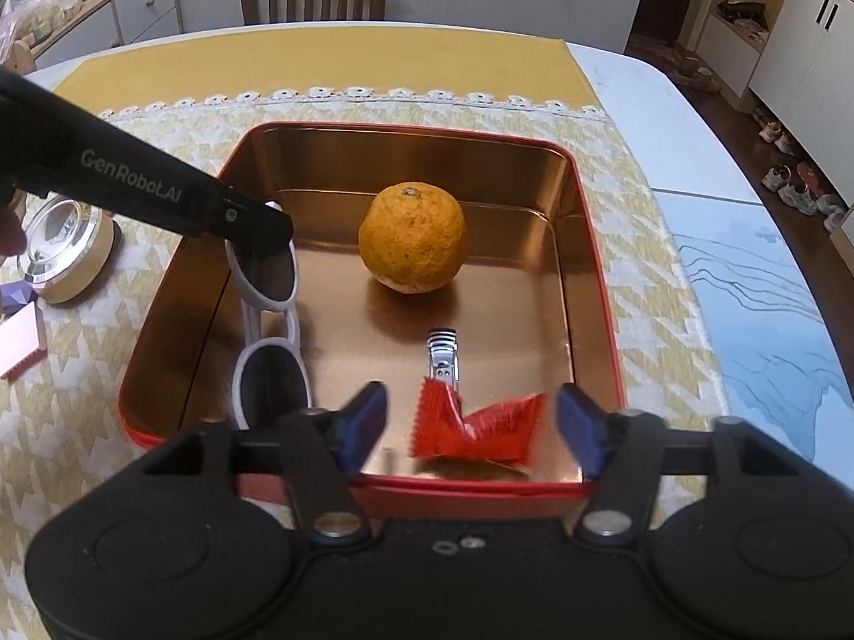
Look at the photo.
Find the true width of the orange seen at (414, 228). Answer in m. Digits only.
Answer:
0.050
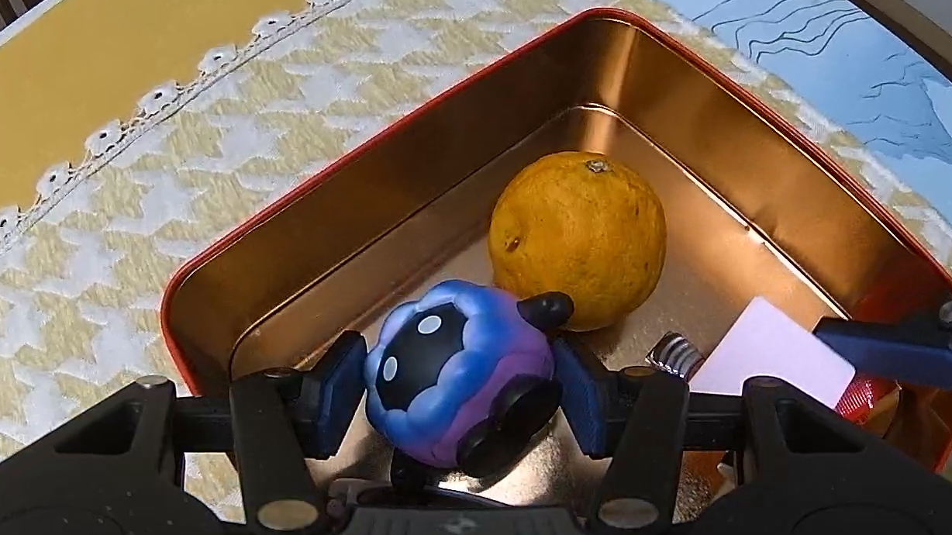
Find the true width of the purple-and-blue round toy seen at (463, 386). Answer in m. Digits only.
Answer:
0.048
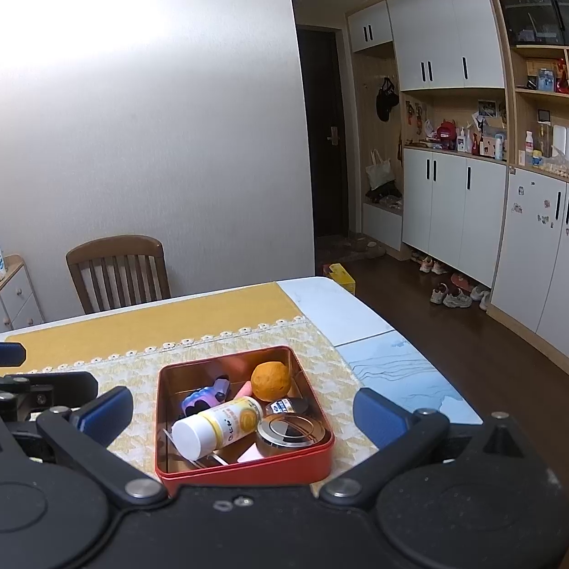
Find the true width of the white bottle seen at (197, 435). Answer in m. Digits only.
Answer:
0.042
